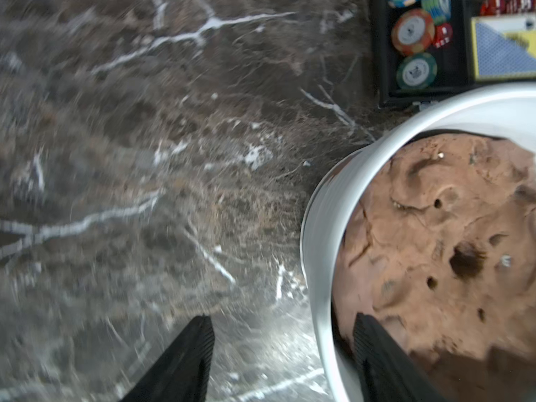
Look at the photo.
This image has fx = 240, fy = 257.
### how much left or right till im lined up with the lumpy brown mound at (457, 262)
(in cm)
11.9 cm to the right, approximately.

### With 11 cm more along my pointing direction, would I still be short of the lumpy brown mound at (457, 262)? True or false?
False.

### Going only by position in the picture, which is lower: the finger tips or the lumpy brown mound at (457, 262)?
The finger tips are lower in the picture.

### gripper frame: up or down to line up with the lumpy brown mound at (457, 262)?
Move the gripper down.

